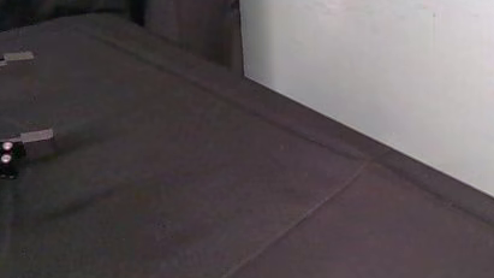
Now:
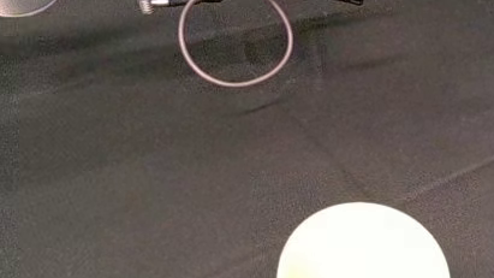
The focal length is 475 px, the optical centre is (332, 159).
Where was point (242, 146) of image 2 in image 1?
out of view
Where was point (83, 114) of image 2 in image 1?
out of view
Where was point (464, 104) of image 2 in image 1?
[168, 242]
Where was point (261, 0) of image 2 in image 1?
out of view
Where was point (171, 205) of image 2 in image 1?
out of view
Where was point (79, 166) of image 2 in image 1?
out of view
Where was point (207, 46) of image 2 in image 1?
out of view
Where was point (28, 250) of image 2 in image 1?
out of view
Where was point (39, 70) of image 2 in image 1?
out of view
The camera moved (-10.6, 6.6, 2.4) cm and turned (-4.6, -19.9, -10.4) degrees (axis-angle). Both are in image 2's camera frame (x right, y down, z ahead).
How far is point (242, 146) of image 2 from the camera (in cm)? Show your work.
Same point in image 1: out of view, so can't triangulate
Depth ≈ 34.7 cm
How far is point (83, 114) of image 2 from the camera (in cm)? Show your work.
Same point in image 1: out of view, so can't triangulate
Depth ≈ 38.6 cm
